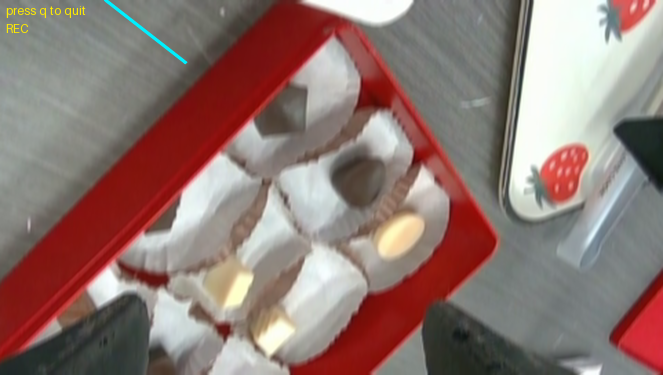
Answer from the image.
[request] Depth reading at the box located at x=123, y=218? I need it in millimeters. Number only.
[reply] 274
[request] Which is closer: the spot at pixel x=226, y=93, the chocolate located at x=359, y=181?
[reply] spot at pixel x=226, y=93
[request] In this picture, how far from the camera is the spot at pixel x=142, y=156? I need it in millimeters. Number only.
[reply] 298
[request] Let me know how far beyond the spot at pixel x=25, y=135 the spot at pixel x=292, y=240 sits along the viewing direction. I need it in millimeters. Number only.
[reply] 80
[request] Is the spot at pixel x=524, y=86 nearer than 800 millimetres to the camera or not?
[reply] Yes
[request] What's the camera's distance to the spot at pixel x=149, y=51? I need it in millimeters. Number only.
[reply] 296
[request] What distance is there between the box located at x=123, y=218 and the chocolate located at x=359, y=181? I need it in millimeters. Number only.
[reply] 149
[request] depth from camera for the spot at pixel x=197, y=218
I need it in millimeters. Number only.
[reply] 328
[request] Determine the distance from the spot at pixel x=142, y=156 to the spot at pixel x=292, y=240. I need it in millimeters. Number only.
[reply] 108
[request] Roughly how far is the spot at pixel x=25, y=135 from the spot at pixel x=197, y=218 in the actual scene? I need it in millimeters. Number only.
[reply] 97
